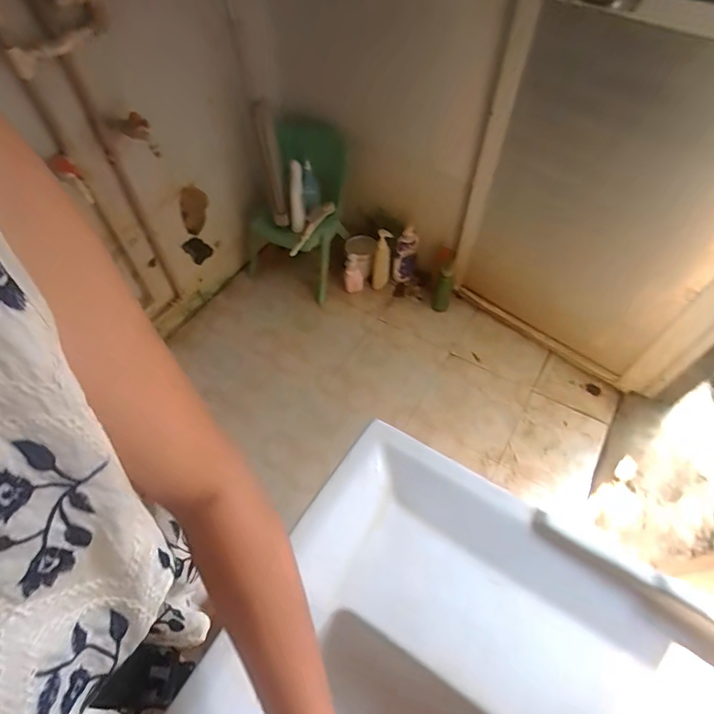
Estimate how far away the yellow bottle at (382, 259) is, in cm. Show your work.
Endpoints: (385, 229), (378, 290)
Actual size ~ 23.1 cm
Size in the image = sqrt((385 - 378)**2 + (290 - 229)**2) = 61 px
Focal length ~ 430 px
Distance = focal length * actual size / size in the image = 430 * 23.1 / 61 = 162.8 cm
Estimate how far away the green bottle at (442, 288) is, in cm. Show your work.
Endpoints: (450, 265), (439, 312)
Actual size ~ 17.6 cm
Size in the image = sqrt((450 - 439)**2 + (312 - 265)**2) = 48 px
Distance = focal length * actual size / size in the image = 430 * 17.6 / 48 = 157.7 cm
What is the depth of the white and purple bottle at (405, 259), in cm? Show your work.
Endpoints: (409, 225), (401, 284)
Actual size ~ 22.2 cm
Size in the image = sqrt((409 - 401)**2 + (284 - 225)**2) = 60 px
Distance = focal length * actual size / size in the image = 430 * 22.2 / 60 = 159.1 cm
